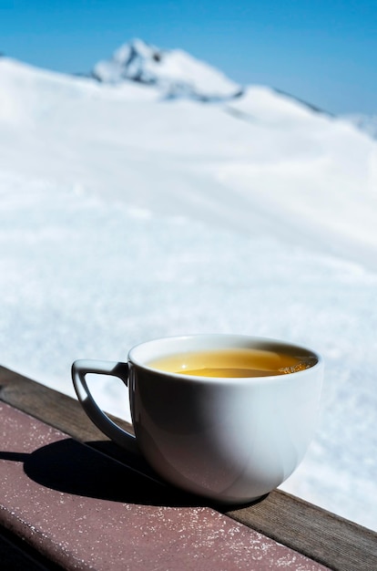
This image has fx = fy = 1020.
Operator: The white mug seen at 212,416 is how far from the camera (millimeters)?
Robot: The depth is 469 mm.
Operator: The tea in mug seen at 231,363 is how far from the camera (millimeters)?
Robot: The depth is 527 mm.
Operator: The mug handle seen at 91,402 is how far from the camera (millimeters)?
Robot: The depth is 519 mm.
Operator: The mug rim seen at 237,346 is how far from the camera (millimeters)?
Robot: The depth is 533 mm.
Operator: The surface at 219,432 is how far from the camera (millimeters)?
Robot: The depth is 470 mm.
Operator: The surface at 149,353 is how far from the camera (millimeters)?
Robot: The depth is 518 mm.
Operator: Could you check if the surface at 304,409 is closer to the camera than 1000 mm? True or false?
Robot: True.
